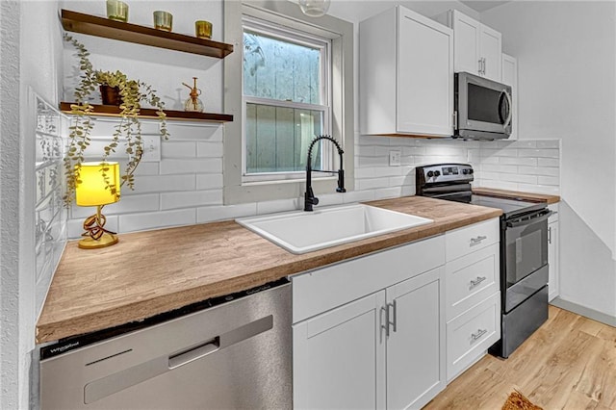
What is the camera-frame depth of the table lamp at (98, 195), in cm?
119.4
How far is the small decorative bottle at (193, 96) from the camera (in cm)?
150.5
